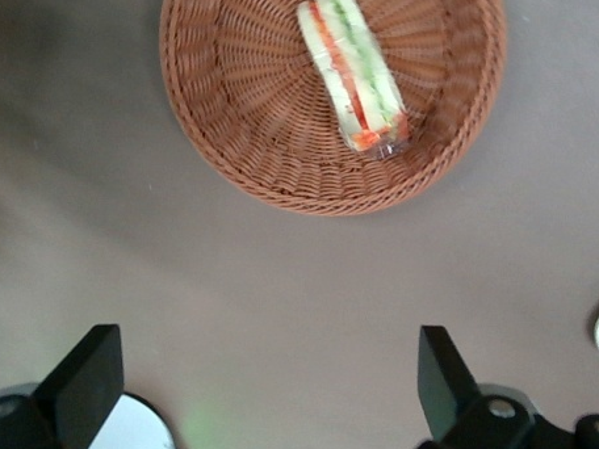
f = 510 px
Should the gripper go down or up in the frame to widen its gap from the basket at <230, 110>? Down.
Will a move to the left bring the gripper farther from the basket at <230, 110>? Nope.
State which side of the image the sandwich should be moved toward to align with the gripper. Left.
